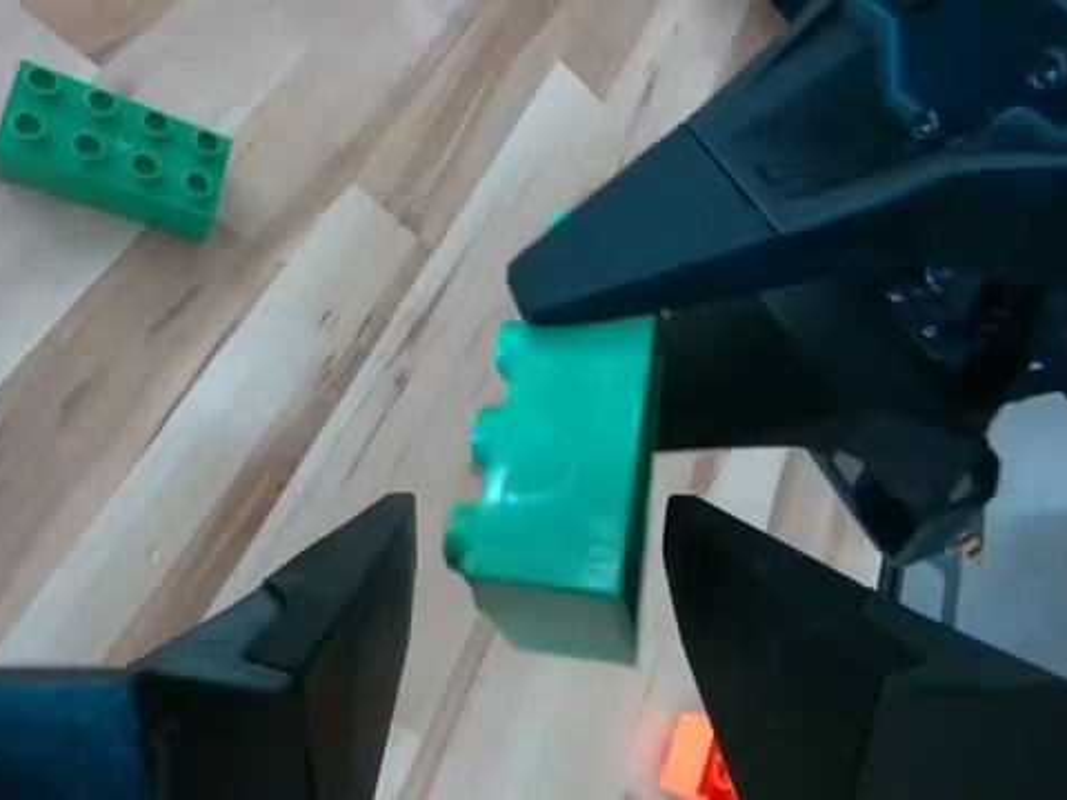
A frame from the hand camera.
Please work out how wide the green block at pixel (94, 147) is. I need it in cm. About 3.6 centimetres.
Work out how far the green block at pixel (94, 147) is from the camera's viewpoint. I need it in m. Close to 0.223 metres.
